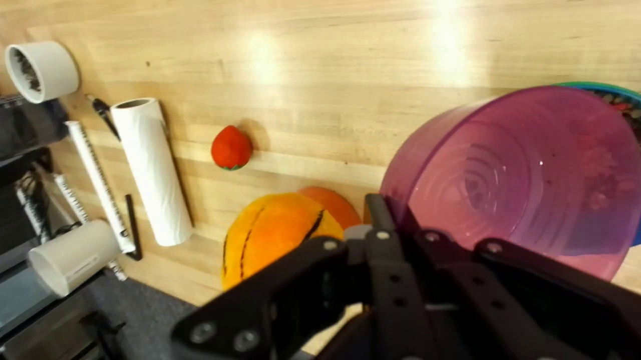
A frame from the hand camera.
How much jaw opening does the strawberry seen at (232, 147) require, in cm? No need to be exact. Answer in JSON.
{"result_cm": 4}
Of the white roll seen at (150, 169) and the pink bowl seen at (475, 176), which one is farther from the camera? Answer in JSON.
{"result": "white roll"}
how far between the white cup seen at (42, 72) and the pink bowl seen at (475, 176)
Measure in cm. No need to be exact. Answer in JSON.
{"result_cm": 57}
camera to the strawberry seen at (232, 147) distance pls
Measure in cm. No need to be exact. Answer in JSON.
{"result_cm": 40}
